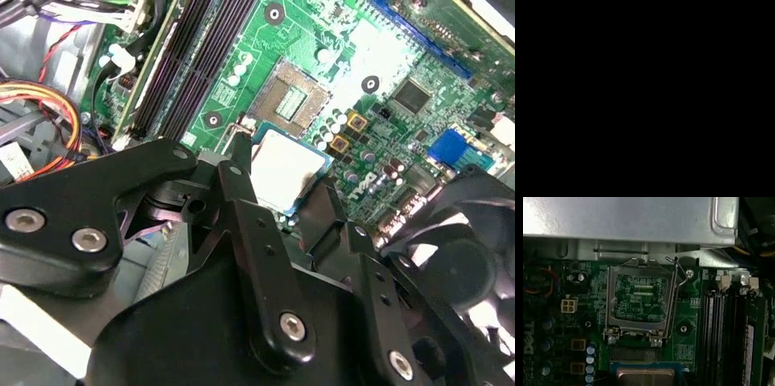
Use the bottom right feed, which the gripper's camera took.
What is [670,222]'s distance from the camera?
88 millimetres

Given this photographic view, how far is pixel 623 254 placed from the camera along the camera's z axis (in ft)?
0.763

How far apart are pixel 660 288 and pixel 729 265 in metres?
0.060

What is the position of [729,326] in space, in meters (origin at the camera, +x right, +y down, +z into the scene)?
(0.062, 0.027, 0.236)

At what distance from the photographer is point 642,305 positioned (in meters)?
0.233

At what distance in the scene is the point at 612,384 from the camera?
15.2 centimetres

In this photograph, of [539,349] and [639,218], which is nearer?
[639,218]

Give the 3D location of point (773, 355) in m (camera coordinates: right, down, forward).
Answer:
(0.092, 0.046, 0.227)

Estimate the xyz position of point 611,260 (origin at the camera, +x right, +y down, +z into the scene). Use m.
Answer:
(-0.030, -0.025, 0.233)

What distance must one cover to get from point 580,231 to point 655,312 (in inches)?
6.05

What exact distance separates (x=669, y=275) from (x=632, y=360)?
0.237ft

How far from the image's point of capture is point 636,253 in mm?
234

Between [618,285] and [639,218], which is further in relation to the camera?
[618,285]

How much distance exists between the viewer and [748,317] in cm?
22.4

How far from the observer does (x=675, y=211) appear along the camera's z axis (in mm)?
88

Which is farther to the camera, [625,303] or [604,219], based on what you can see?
[625,303]

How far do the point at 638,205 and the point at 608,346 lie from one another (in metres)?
0.165

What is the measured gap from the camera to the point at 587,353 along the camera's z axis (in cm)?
23.1

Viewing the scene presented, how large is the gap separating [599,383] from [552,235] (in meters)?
0.081

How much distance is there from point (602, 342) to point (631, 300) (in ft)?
0.131

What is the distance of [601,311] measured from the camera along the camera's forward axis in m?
0.232
